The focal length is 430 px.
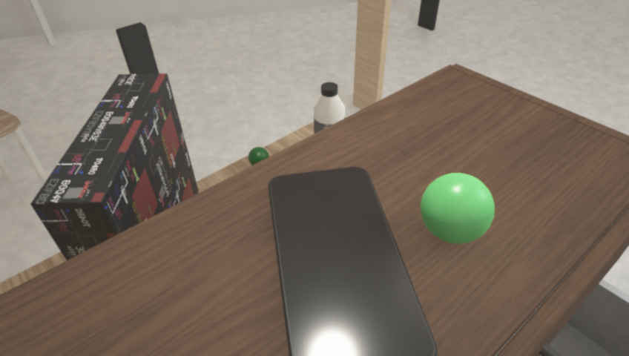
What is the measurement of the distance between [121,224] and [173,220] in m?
0.125

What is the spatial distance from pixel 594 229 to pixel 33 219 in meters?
2.048

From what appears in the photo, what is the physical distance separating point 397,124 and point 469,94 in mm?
87

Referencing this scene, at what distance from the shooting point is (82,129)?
0.428m

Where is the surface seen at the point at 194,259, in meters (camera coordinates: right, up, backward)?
(-0.073, -0.050, -0.265)

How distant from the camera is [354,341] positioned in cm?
21.5

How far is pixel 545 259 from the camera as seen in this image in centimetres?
26.1

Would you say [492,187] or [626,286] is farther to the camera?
[626,286]

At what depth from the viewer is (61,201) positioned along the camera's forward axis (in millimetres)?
352

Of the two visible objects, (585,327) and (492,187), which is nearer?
(492,187)

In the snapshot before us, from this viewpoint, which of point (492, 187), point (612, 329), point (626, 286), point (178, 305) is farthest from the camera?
point (626, 286)

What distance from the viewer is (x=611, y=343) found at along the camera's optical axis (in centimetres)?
42.2

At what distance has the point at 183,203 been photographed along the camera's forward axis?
0.302 metres

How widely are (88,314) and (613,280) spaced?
178.2 centimetres

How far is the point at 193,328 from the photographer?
0.757 ft

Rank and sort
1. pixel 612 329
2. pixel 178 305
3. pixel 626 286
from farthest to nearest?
pixel 626 286 > pixel 612 329 > pixel 178 305

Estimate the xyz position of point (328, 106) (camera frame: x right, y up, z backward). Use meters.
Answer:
(0.024, 0.127, -0.767)

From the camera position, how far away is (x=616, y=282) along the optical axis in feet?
5.030

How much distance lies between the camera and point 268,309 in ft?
0.783

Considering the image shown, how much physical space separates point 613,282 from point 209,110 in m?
2.000

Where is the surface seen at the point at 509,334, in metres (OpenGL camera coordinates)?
(0.101, -0.082, -0.225)

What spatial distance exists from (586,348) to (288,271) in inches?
14.21
